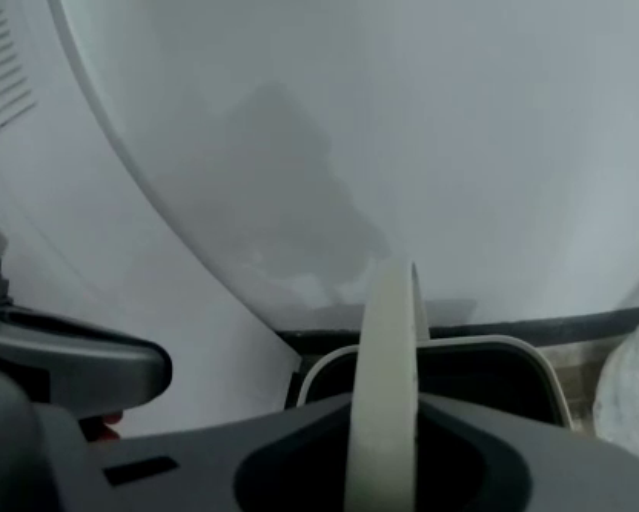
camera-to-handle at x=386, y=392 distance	2.8 inches
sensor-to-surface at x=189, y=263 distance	11.8 inches
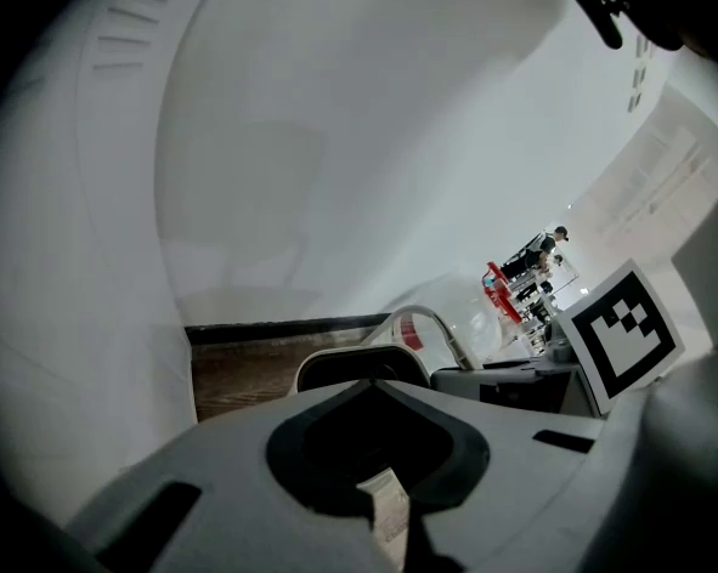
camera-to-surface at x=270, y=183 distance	7.6 inches
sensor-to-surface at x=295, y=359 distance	21.5 inches
